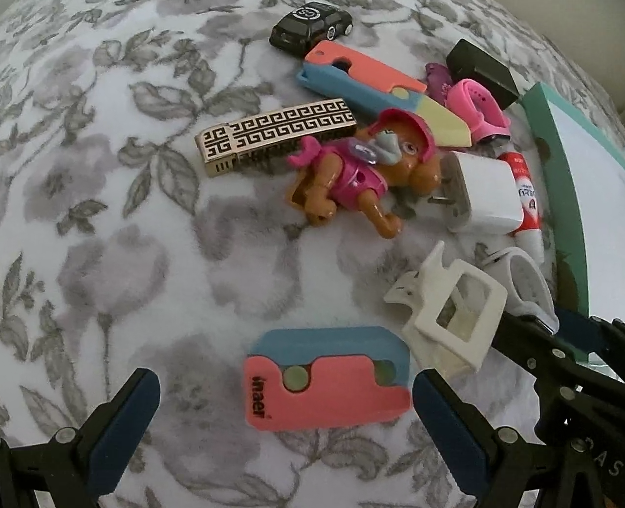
measured distance the spot at (82, 68) to the floral cloth near (56, 224) - 14 cm
the spot at (252, 323) depth from viewpoint - 13 cm
farther from lens, the spot at (471, 137) or the floral cloth near (56, 224) - The spot at (471, 137)
the spot at (217, 186) distance to camera - 14 cm
the spot at (65, 106) distance to camera - 14 cm
